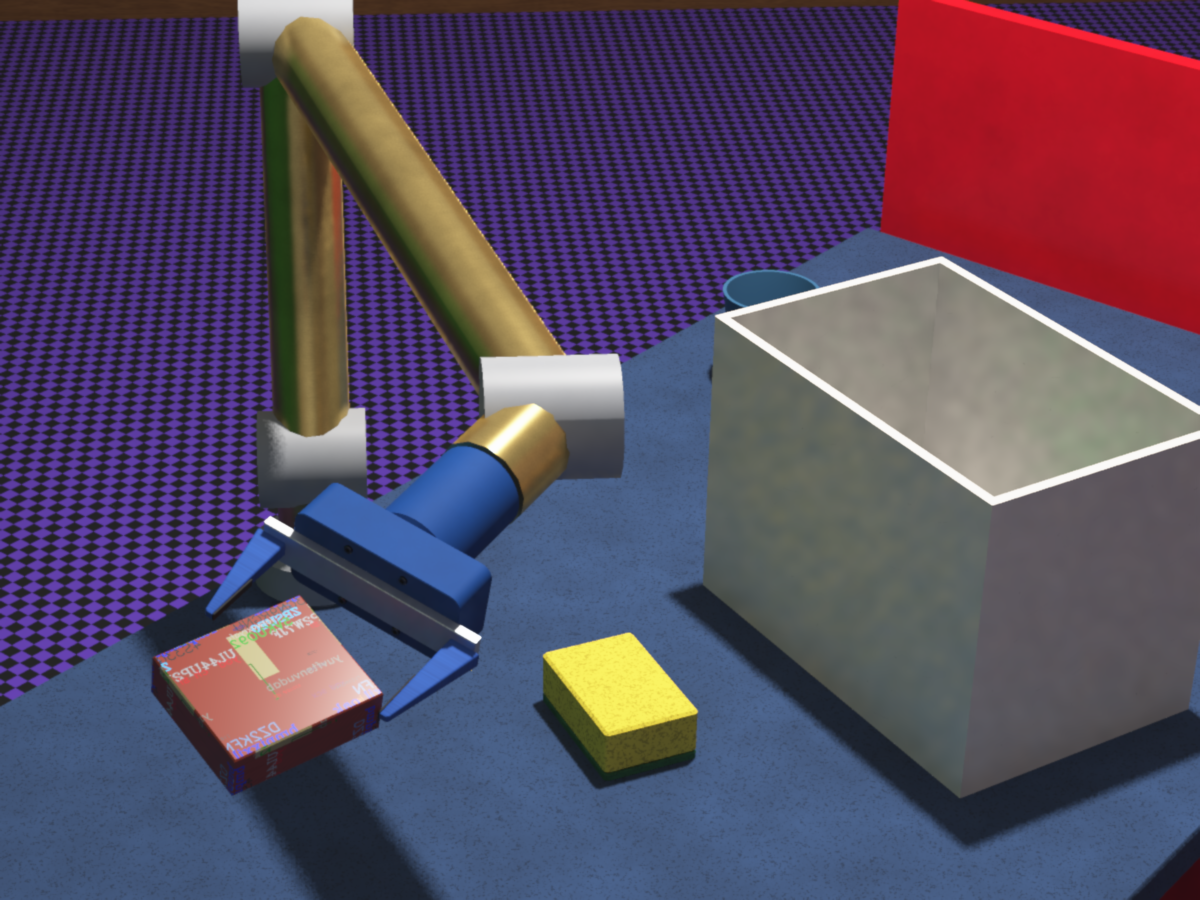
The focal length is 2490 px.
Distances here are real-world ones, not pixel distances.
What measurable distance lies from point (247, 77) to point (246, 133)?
2.736 metres

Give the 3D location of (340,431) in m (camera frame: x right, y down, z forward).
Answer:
(-0.183, -0.013, 1.758)

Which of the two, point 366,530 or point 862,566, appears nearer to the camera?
point 366,530

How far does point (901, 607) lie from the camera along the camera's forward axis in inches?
63.67

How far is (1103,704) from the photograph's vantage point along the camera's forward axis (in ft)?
5.420

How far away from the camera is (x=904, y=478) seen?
1.579 metres

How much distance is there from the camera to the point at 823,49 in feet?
15.786

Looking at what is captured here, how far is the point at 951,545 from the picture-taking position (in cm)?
155.3

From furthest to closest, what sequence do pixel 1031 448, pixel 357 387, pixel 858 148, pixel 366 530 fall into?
pixel 858 148, pixel 357 387, pixel 1031 448, pixel 366 530

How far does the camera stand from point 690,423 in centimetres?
205.2

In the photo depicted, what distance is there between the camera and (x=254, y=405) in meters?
3.495

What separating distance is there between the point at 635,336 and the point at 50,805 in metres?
2.193

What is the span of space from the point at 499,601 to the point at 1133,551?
468mm

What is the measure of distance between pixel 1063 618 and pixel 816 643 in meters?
0.196

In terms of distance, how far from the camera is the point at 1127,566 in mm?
1602

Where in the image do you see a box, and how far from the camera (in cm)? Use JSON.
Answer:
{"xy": [265, 694], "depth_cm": 120.1}

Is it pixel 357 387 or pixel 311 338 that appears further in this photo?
pixel 357 387

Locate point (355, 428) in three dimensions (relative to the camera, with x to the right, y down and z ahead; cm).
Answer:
(-17.3, -1.5, 176.1)
